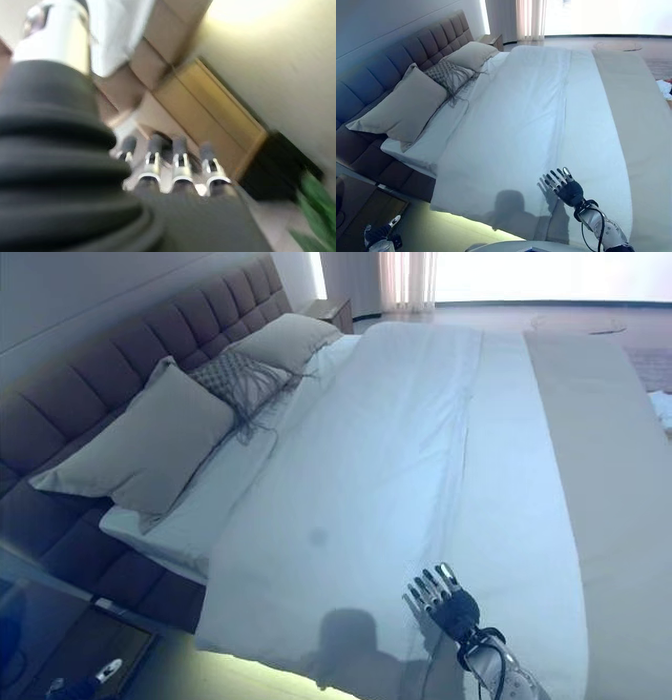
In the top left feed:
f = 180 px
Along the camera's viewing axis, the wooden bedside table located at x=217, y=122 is 27.2 inches out.
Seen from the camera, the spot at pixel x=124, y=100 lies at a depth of 32.1 inches.
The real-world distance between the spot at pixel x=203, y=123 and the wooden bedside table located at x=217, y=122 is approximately 2.1 inches.
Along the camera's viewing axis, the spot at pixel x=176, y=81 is 26.7 inches out.
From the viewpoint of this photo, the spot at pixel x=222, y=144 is 26.5 inches away.
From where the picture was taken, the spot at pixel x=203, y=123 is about 26.4 inches away.
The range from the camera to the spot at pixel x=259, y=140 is 28.6 inches.
